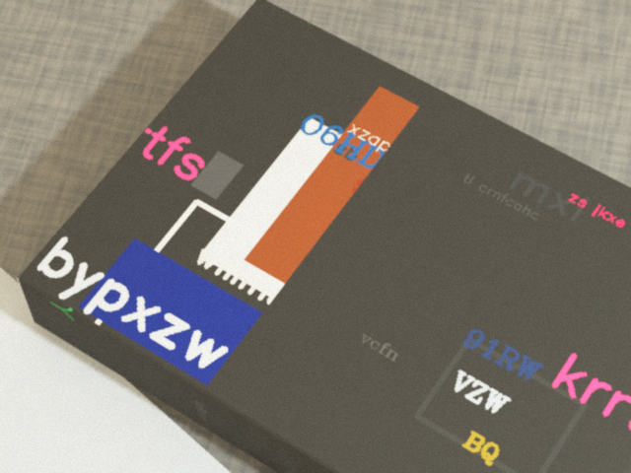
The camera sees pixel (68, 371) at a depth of 57 centimetres.
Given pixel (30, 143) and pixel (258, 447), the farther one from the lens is pixel (30, 143).
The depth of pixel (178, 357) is 53 centimetres.
